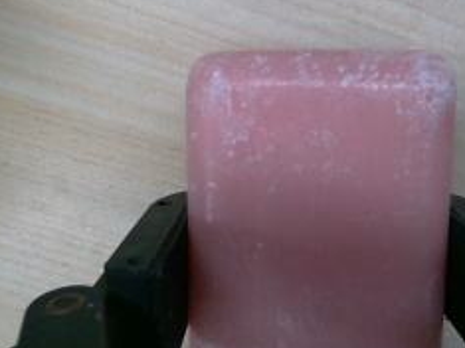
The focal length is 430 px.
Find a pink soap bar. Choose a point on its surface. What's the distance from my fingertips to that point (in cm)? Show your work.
Where the fingertips would meet: at (308, 220), depth ≈ 11.2 cm
Pink soap bar: at (319, 125), depth ≈ 7.3 cm
Ahead = object depth - fingertip depth = 7.3 - 11.2 = -3.9 cm
Right of the fingertips ≈ -0.1 cm
Down from the fingertips ≈ -1.8 cm
Distance = √(ahead² + right² + down²) = √((-3.9)² + (-0.1)² + (-1.8)²) = 4.3 cm
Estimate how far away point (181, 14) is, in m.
0.109
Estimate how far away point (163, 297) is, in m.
0.070
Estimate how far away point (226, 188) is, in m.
0.075
